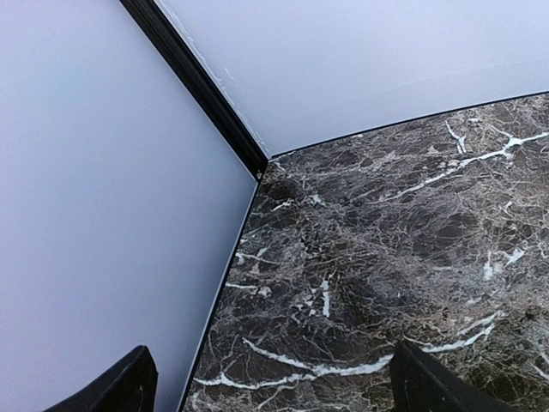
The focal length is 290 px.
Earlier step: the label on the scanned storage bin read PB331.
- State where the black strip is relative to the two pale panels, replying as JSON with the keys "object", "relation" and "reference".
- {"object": "black strip", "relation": "between", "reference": "the two pale panels"}
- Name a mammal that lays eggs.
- The platypus is a mammal that lays eggs.
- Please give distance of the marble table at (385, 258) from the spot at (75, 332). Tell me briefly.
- 0.303 m or so.
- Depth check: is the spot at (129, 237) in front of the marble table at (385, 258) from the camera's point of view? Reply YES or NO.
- NO
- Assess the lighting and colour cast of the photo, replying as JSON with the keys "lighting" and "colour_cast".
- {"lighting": "soft and fairly even, a little dimmer toward the lower left", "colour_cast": "cool, bluish"}
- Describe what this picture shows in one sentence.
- A dark brown marble-patterned surface with white veins meets two plain pale panels at a corner, with dark gripper tips at the bottom edge.
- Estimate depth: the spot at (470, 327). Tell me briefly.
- It's about 0.172 m away.
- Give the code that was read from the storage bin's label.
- PB331
